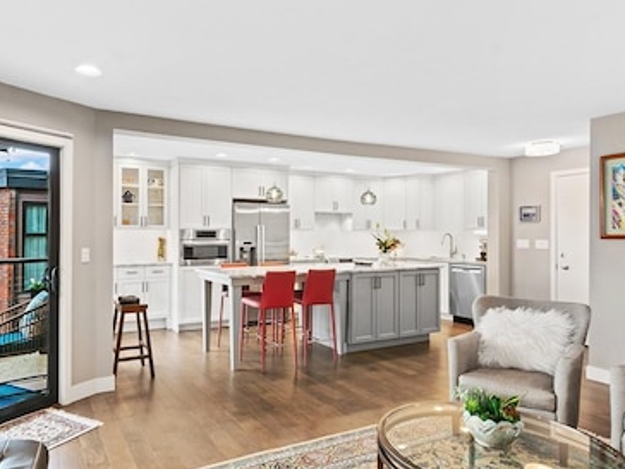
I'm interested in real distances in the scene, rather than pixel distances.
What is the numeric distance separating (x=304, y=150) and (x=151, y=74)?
2516mm

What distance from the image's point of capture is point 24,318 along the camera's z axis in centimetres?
370

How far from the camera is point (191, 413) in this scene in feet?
11.9

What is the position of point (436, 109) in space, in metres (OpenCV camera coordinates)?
(1.03, -1.08, 4.27)

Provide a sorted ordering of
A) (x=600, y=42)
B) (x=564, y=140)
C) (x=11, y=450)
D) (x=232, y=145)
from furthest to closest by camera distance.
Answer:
(x=564, y=140), (x=232, y=145), (x=600, y=42), (x=11, y=450)

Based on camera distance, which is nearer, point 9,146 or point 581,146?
point 9,146

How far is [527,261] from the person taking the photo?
23.6 ft

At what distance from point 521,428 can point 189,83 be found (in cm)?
281

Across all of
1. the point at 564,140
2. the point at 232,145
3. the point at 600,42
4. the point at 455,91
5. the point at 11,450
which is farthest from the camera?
the point at 564,140

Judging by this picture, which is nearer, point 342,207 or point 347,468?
point 347,468

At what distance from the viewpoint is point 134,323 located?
21.8 ft

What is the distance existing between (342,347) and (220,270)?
63.0 inches

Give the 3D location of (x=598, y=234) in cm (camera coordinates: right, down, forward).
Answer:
(260, -1, 484)

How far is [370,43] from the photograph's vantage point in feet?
8.90

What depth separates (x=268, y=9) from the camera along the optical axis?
7.30 ft

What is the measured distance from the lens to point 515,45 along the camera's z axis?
9.24ft

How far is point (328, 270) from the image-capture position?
16.7 feet

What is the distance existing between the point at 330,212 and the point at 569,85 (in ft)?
17.2

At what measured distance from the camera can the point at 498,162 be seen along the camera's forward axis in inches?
282

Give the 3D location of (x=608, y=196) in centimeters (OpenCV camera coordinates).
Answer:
(264, -36, 475)

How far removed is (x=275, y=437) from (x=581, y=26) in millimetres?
2944

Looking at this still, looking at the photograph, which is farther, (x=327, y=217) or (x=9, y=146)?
(x=327, y=217)

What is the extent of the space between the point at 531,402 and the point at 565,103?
2483mm
